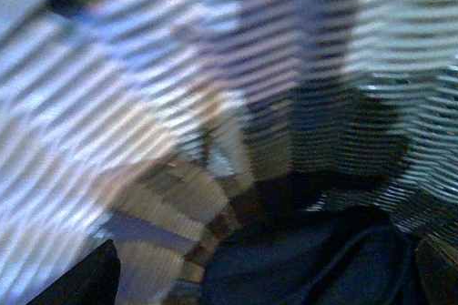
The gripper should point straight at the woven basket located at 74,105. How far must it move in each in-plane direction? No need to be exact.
left 7 centimeters, up 2 centimeters
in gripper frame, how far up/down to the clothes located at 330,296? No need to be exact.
down 18 centimeters
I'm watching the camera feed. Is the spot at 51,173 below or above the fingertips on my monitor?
above
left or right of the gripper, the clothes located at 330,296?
right
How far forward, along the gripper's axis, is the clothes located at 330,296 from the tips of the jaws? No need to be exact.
approx. 13 centimeters
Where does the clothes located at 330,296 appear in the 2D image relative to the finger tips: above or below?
below
